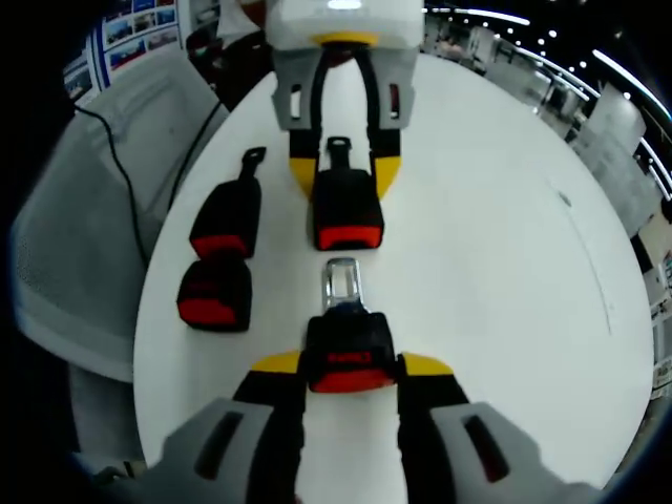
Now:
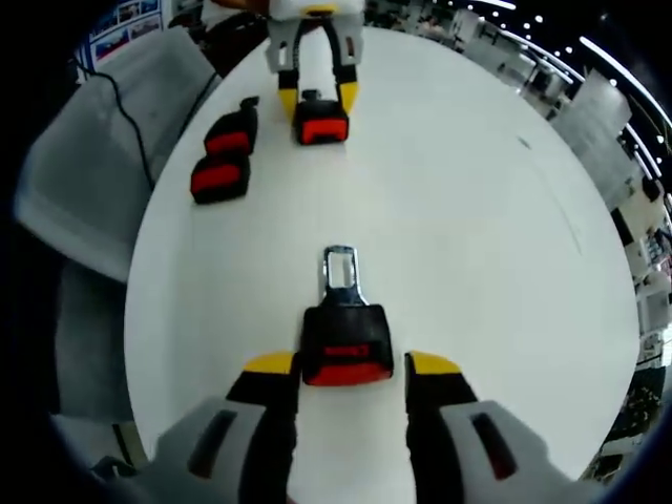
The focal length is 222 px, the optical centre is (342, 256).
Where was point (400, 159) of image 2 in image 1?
[443, 262]
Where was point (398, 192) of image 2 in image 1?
[437, 321]
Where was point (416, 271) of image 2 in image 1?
hidden
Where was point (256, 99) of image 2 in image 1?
[263, 152]
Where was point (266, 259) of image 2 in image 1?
hidden
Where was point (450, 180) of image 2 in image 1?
[498, 286]
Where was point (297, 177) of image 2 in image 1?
[311, 300]
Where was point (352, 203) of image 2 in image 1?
hidden
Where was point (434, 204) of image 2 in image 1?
[476, 331]
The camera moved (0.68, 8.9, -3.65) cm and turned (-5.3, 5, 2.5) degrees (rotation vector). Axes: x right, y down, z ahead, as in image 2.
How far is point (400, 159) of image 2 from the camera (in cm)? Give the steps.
Same point in image 1: (443, 262)
Lens distortion: too large to triangulate
Estimated depth ≈ 21.5 cm
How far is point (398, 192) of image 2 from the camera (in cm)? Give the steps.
Same point in image 1: (437, 321)
Lens distortion: too large to triangulate
Estimated depth ≈ 19.3 cm
